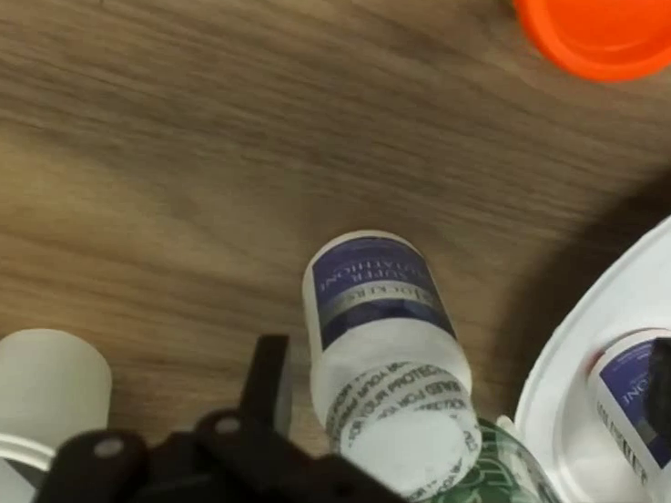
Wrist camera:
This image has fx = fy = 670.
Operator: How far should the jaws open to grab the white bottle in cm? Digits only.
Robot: 4.4
